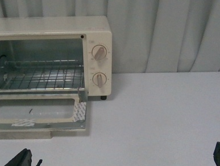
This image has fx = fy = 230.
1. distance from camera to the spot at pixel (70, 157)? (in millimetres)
449 mm.
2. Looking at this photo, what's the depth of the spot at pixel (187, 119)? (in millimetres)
Close to 587 mm.
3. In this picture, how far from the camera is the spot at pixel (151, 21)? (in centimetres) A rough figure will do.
Roughly 74 cm from the viewpoint.
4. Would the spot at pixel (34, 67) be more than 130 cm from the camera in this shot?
No
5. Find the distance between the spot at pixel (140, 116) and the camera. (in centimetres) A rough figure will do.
60 cm or so.
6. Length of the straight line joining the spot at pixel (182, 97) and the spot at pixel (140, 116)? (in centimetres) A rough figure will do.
Best guess: 19 cm.
